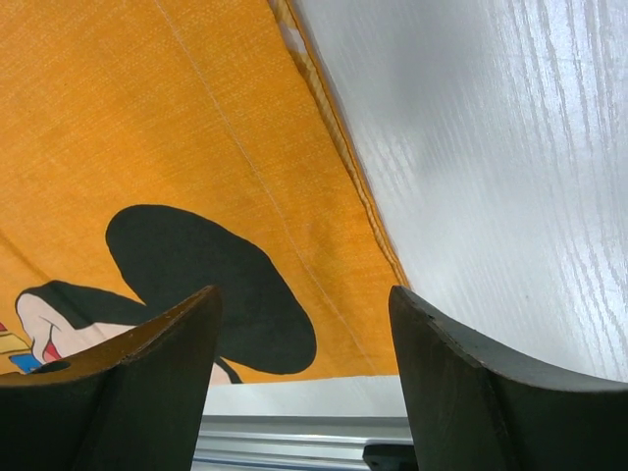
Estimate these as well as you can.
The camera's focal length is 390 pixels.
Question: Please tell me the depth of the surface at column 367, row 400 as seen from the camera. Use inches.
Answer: Approximately 11.8 in

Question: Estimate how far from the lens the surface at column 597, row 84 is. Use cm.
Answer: Approximately 13.5 cm

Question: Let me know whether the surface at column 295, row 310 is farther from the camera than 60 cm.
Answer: No

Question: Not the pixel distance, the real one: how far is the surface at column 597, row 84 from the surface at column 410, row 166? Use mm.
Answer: Approximately 72 mm

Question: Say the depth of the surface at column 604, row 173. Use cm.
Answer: Approximately 15.2 cm

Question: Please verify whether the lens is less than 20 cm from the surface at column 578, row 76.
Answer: Yes

